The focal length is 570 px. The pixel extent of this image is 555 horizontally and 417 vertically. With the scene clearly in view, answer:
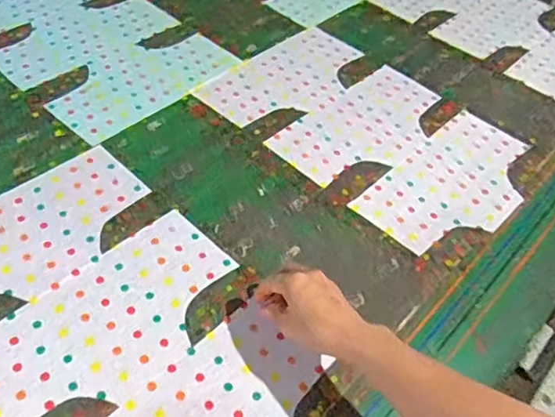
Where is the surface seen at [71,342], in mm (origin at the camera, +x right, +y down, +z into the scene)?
(-224, 146, 604)

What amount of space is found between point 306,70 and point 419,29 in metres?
0.30

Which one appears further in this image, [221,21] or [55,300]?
[221,21]

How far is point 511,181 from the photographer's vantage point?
0.85m

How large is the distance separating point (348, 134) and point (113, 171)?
0.36 meters

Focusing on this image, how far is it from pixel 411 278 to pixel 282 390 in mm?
229

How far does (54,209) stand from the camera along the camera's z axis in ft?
2.37

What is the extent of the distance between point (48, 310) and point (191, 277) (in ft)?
0.54

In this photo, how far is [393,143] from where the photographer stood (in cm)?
89.0

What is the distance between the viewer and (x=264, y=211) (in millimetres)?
774

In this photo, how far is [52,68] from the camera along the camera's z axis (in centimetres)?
91.9

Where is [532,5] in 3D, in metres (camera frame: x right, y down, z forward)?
(0.535, -0.425, 1.215)

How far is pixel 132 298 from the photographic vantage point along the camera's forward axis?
0.65 meters

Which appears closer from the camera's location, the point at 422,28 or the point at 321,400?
the point at 321,400

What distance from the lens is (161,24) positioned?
3.418 feet

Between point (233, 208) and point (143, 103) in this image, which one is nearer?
point (233, 208)

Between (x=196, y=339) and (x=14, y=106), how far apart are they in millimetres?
484

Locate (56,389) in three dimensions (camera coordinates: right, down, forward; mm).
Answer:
(-226, 186, 569)

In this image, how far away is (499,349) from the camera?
689 mm

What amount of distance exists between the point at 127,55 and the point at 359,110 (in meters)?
0.41

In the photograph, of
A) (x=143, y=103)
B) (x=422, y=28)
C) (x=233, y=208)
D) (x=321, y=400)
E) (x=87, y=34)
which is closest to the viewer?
(x=321, y=400)

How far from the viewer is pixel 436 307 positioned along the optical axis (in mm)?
701

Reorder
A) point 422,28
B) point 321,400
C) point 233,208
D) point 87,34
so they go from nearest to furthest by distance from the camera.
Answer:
point 321,400
point 233,208
point 87,34
point 422,28
